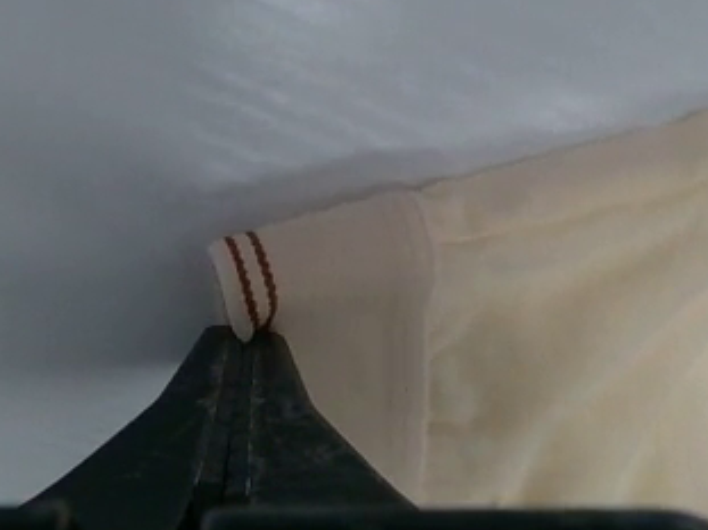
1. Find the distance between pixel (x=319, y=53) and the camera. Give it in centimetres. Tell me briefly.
The camera is separated from pixel (x=319, y=53) by 13.5 cm.
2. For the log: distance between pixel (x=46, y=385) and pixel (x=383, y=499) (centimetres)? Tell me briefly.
The straight-line distance between pixel (x=46, y=385) and pixel (x=383, y=499) is 8.1 cm.
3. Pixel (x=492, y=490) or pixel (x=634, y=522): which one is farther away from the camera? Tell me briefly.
Of pixel (x=492, y=490) and pixel (x=634, y=522), the camera is farther from pixel (x=492, y=490).
